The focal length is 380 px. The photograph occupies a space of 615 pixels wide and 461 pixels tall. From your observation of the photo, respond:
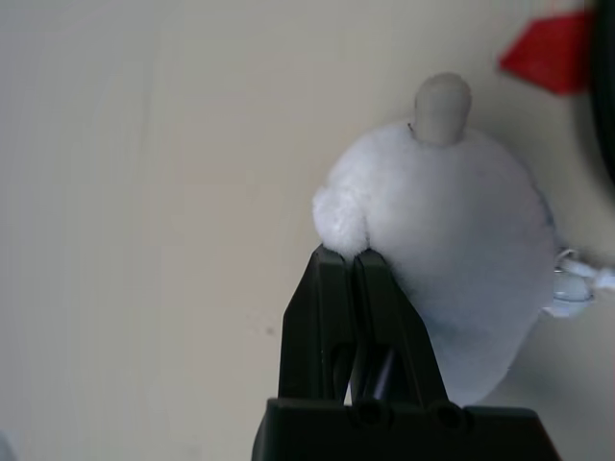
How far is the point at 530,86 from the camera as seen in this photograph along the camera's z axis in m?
0.14

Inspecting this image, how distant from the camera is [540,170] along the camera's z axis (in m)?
0.14

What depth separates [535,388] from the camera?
14.6cm

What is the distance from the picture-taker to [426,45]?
159 millimetres

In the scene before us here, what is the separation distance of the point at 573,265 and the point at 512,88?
6.7 centimetres

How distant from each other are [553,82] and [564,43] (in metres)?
0.01

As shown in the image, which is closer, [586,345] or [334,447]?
[334,447]

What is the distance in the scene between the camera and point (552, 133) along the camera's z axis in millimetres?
132

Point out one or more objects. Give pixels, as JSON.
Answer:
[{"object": "pom-pom", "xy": [461, 251]}]

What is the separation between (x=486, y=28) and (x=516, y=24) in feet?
0.03

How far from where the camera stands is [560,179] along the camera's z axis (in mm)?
131

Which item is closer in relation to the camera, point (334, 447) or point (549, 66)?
point (334, 447)

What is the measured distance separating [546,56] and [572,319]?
0.308 feet

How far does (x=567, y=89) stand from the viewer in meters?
0.13

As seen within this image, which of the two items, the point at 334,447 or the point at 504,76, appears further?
the point at 504,76

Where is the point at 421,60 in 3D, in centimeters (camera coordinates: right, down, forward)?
(4.9, -7.3, 16.1)

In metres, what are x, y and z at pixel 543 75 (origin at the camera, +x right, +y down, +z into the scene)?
(0.083, -0.055, 0.132)

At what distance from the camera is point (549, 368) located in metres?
0.14
